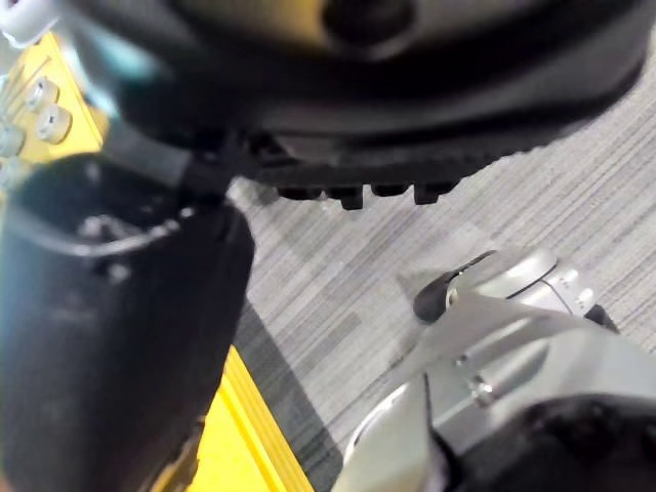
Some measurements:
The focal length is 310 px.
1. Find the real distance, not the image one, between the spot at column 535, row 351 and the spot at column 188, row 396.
about 11.1 cm
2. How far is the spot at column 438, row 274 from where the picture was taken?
about 59.5 cm
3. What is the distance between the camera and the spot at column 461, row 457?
about 8.5 cm
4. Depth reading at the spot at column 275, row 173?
about 6.1 cm
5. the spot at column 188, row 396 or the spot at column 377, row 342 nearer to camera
the spot at column 188, row 396
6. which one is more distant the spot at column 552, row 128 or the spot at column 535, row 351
the spot at column 535, row 351
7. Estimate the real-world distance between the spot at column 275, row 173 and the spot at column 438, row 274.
about 57.6 cm
